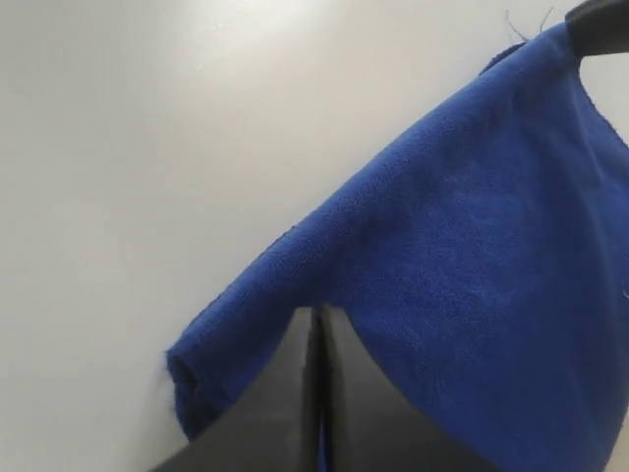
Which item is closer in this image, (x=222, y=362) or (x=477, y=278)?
(x=222, y=362)

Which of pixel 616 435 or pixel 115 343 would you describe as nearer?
pixel 115 343

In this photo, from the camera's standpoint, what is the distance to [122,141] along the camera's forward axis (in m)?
0.202

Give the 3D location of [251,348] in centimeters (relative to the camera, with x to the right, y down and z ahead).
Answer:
(-2.2, 4.7, 17.2)

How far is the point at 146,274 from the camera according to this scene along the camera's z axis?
7.31 inches

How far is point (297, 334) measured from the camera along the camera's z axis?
0.326 ft

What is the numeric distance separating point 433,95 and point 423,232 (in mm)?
100

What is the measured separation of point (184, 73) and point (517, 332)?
0.192 metres

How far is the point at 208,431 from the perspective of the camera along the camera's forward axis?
69mm

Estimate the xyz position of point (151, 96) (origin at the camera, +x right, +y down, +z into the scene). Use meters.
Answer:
(-0.071, -0.052, 0.215)

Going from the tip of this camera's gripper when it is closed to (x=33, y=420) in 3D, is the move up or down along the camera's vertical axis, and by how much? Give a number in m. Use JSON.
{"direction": "down", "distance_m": 0.034}

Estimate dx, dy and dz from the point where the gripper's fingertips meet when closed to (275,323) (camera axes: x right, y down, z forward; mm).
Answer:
(-15, 8, 58)

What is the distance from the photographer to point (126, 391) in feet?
0.560

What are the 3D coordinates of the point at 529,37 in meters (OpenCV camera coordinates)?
(0.147, -0.120, 0.331)

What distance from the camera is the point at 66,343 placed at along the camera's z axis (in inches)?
6.63

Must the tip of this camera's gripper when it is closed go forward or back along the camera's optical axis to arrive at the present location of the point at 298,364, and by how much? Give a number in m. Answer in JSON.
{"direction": "back", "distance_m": 0.031}

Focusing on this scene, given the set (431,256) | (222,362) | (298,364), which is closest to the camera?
(298,364)

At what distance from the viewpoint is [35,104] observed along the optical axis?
0.194 metres

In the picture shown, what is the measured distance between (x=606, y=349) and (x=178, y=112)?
23.1 centimetres

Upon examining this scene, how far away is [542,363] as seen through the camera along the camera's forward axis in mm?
218

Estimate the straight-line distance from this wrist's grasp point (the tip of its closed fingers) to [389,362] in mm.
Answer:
79

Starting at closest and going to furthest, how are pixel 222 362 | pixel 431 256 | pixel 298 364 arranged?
pixel 298 364 < pixel 222 362 < pixel 431 256

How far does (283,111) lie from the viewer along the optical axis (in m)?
0.237

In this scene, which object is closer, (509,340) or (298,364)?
(298,364)

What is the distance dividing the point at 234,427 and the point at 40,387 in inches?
4.87

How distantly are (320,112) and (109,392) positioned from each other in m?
0.155
